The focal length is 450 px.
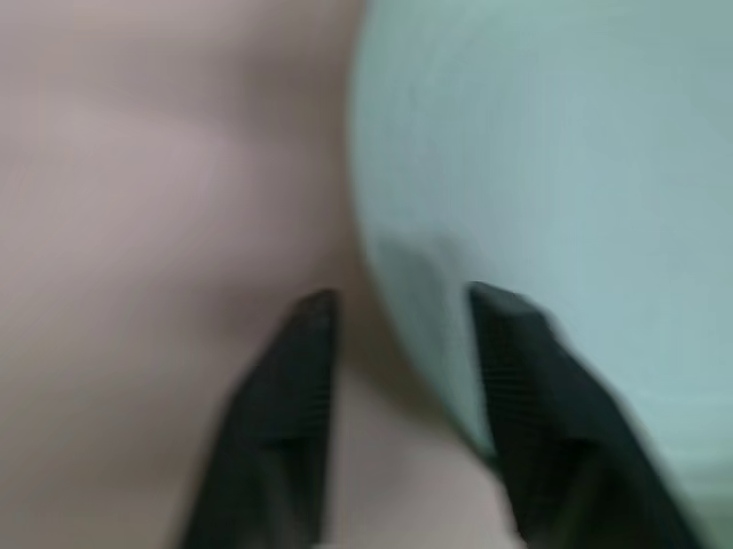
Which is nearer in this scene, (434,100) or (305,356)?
(305,356)

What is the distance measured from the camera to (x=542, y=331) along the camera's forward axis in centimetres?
7.4

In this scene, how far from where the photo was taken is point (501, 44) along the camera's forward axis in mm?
119

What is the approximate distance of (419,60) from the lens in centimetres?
11.0

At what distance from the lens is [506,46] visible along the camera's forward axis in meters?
0.120

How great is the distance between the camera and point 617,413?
0.209ft

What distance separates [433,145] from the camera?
11.1 centimetres

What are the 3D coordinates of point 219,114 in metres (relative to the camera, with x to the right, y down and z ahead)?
(-0.032, -0.036, 0.103)

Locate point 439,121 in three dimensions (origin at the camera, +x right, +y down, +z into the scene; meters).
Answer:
(0.020, -0.038, 0.112)

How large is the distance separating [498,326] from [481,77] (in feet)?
0.238

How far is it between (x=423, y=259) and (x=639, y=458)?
2.19 inches

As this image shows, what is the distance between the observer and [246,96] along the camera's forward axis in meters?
0.104

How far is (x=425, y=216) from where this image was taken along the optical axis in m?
0.106

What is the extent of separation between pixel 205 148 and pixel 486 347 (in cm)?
7.4

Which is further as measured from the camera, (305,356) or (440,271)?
(440,271)

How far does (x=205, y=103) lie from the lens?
0.337 ft

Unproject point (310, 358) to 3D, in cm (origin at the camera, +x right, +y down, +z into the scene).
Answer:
(-0.8, 1.4, 7.2)

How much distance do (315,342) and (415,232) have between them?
0.041m

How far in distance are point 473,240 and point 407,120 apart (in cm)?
3.4

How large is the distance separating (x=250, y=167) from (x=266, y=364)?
0.052 meters
